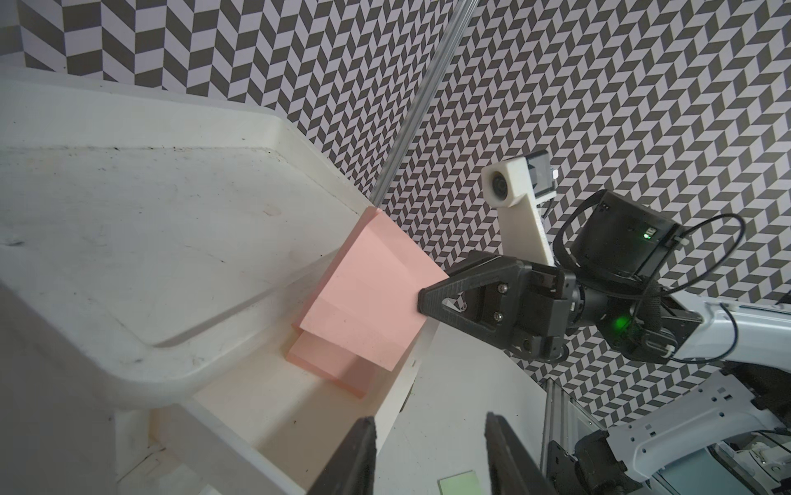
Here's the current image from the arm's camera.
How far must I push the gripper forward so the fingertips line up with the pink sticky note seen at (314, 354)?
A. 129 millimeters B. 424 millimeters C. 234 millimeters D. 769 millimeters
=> A
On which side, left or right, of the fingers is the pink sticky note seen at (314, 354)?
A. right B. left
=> B
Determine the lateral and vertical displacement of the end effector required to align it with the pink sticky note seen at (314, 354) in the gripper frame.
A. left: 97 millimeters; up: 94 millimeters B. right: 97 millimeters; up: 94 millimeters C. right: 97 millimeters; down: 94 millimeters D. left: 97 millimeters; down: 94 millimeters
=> D
